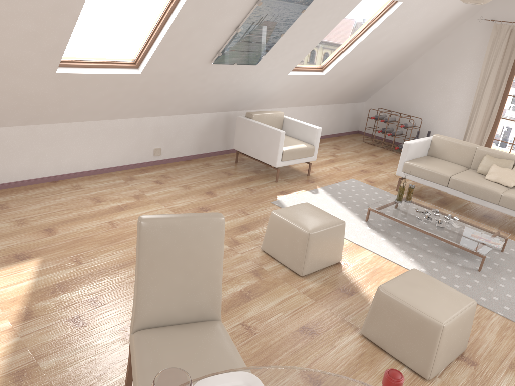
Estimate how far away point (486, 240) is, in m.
4.090
